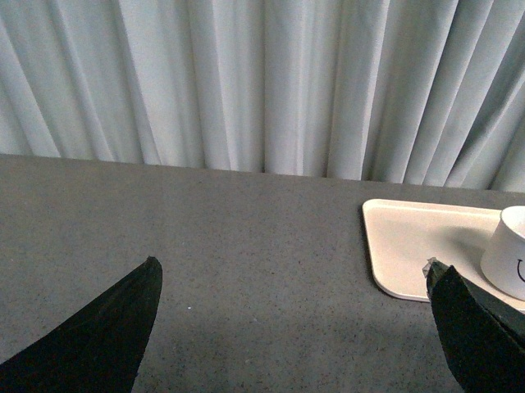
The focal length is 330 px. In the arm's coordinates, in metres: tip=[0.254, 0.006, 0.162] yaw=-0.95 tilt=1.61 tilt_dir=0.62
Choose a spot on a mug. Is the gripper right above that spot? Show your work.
Mug: pixel (504, 255)
Where the gripper would land: below the image
Error right in the image ≈ 0.277 m
Error up in the image ≈ 0.224 m
Image right, in the arm's axes = (cos(yaw), sin(yaw)) = (cos(-0.95), sin(-0.95)) = (0.582, -0.813)
Image up, in the arm's axes = (-sin(yaw), cos(yaw)) = (0.813, 0.582)
Move = error right × image right + error up × image up = 0.277 × (0.582, -0.813) + 0.224 × (0.813, 0.582) = (0.343, -0.095) m
Goal = tip + move = (0.254, 0.006) + (0.343, -0.095) = (0.597, -0.089) m
Length of the move = √(0.343² + (-0.095)²) = 0.356 m
Lined up (within 0.02 m)? 0.356 ≥ 0.02, so no
